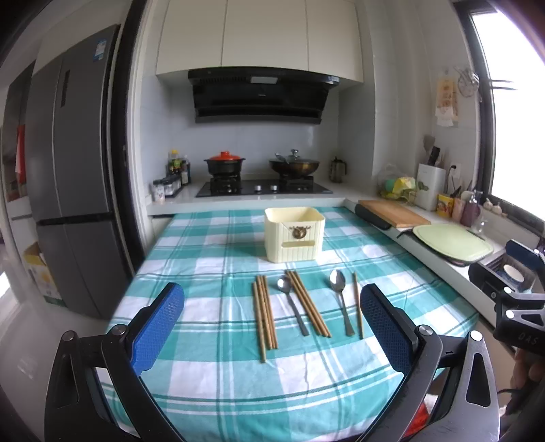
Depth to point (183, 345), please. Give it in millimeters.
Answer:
315
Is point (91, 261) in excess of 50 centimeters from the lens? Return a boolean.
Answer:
True
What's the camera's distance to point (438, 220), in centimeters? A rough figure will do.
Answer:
78
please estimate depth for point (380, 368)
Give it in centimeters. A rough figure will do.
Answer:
26
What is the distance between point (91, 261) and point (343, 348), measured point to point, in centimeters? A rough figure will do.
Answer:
132
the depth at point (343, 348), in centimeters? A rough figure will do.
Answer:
32
